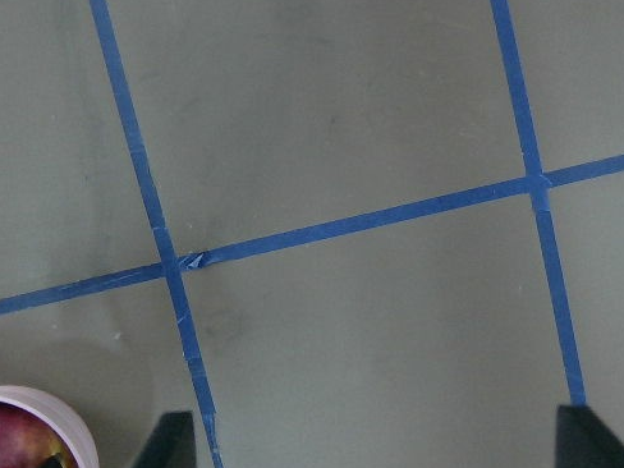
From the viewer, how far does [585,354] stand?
0.375m

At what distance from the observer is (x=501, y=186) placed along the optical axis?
14.22 inches

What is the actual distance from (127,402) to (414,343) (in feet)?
0.628

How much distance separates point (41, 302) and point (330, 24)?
25.4 centimetres

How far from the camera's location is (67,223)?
379mm

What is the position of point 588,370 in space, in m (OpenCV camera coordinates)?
(0.176, 0.086, 0.376)

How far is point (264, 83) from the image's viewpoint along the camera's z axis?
1.179ft

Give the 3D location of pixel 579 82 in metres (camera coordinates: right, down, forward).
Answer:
(0.161, -0.091, 0.349)

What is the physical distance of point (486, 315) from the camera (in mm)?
374

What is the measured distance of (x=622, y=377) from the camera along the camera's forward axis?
0.376m

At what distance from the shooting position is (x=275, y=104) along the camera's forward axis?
0.361 metres

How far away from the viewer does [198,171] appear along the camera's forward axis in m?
0.370

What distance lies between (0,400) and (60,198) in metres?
0.123

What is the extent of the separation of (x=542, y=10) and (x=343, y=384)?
0.854 ft

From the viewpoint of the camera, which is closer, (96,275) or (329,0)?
(329,0)

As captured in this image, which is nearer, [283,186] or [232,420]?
[283,186]

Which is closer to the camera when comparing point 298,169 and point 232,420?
point 298,169

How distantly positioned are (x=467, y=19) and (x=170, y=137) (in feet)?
0.635

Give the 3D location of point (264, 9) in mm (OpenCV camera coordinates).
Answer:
(-29, -135, 353)

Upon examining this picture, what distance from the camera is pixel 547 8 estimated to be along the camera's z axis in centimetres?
34.4

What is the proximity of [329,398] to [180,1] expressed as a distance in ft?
0.866
